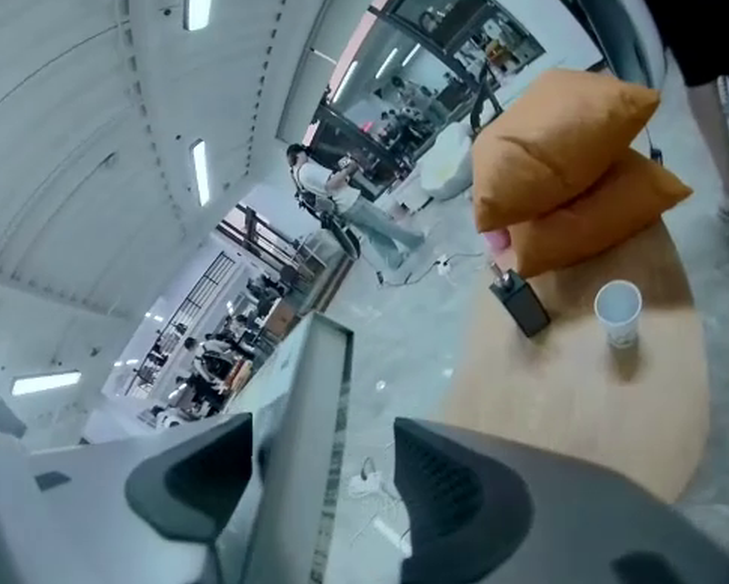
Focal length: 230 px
**Question:** what depth is the surface at column 200, row 208 at
A rough figure will do.
**Answer:** 3.2 m

**Question:** Is the surface at column 254, row 145 less than 7 m out from the lens?
**Answer:** yes

**Question:** Verify: the surface at column 471, row 298 has smaller depth from the camera than the surface at column 151, row 258.
**Answer:** yes

**Question:** Say which is nearer to the lens: the surface at column 478, row 252 or the surface at column 334, row 286.
**Answer:** the surface at column 478, row 252

**Question:** For this image, determine the depth of the surface at column 459, row 196. A rough figure will do.
**Answer:** 2.3 m

